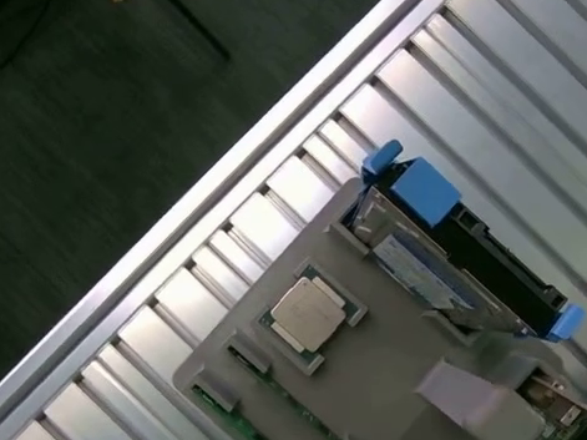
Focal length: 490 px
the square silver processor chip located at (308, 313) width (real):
4.3 centimetres
